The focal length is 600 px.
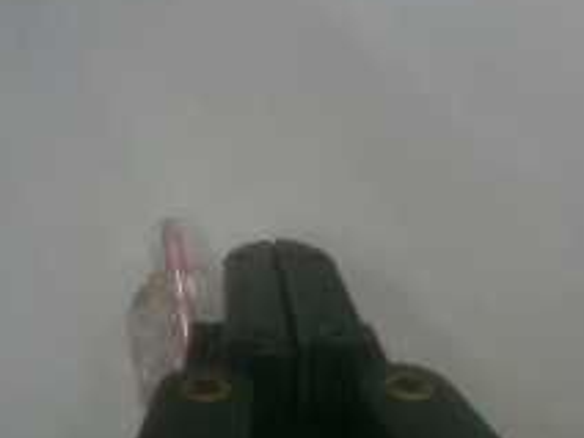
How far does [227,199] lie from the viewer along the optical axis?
0.124m

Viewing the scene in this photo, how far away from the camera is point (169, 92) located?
136mm

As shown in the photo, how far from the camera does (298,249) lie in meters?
0.100

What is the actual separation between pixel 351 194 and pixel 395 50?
0.125 ft

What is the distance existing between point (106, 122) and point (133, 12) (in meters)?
0.033

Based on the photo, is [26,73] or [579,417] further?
[26,73]

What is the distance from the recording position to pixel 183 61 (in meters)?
0.140

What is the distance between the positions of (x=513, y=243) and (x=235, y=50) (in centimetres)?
7.4

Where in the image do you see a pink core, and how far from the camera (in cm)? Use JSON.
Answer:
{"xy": [174, 254], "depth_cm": 11.9}

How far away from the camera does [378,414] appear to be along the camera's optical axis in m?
0.065

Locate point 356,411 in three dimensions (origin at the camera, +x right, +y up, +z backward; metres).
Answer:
(0.007, -0.023, -0.071)

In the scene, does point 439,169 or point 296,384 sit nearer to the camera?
point 296,384

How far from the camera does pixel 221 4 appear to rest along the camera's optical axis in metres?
0.148

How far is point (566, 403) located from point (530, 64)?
0.236 ft

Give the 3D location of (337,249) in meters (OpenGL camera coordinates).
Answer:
(0.008, -0.006, -0.119)

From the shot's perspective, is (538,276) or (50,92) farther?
(50,92)

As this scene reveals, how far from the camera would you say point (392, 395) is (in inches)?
2.69

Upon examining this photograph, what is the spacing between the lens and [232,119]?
13.3 cm
